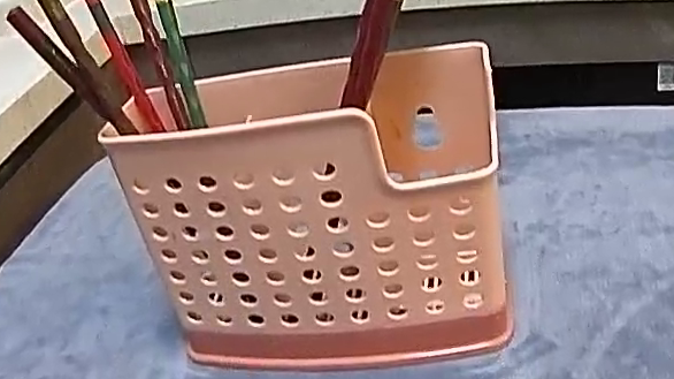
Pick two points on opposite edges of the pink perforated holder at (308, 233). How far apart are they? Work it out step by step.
Real size ≈ 15.8 cm
Edge pixels: (290, 67), (329, 368)
Apparent size = √((329 − 290)² + (368 − 67)²) = 304 px
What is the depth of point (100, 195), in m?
0.582
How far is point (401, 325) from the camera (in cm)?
35.9
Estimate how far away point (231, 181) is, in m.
0.317
